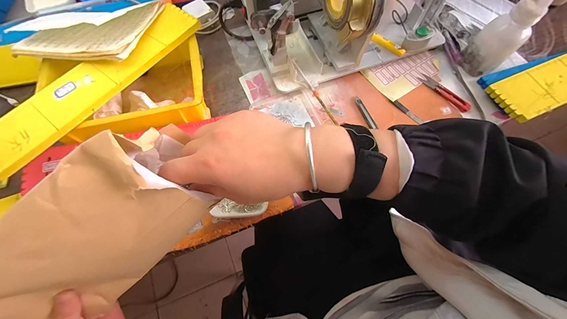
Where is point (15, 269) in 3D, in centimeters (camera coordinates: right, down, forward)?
(-19.4, 8.0, 17.8)

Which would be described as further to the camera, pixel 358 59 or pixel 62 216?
pixel 358 59

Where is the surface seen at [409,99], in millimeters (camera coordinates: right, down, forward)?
(227, -109, 445)

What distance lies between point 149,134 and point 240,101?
247mm

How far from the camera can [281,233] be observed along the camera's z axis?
0.486 meters

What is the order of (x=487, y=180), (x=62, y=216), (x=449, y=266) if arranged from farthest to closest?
(x=449, y=266) → (x=487, y=180) → (x=62, y=216)

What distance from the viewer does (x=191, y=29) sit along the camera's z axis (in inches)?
15.95

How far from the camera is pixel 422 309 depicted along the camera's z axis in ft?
0.961

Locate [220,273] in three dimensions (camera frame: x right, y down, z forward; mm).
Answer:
(-245, 442, 952)

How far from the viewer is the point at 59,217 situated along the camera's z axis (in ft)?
0.570

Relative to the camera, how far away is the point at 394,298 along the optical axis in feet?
1.066

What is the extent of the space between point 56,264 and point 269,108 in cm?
33.5

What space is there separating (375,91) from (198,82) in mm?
309

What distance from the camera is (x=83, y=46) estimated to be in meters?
0.378

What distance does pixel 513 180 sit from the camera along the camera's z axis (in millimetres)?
187

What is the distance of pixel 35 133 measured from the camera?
0.328 metres

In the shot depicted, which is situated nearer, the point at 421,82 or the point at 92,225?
the point at 92,225

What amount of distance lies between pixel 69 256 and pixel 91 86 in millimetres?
274

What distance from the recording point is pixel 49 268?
188 mm

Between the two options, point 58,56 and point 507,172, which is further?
point 58,56

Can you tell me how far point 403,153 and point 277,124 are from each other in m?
0.108

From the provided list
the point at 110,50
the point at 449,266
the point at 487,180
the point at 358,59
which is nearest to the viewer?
the point at 487,180

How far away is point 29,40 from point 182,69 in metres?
0.230
